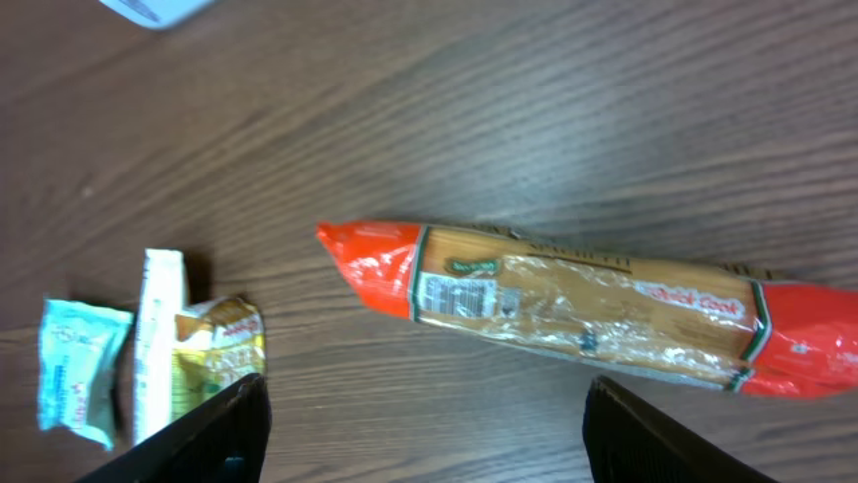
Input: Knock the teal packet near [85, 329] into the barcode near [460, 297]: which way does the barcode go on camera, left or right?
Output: Right
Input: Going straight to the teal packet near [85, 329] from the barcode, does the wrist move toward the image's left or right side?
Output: Left
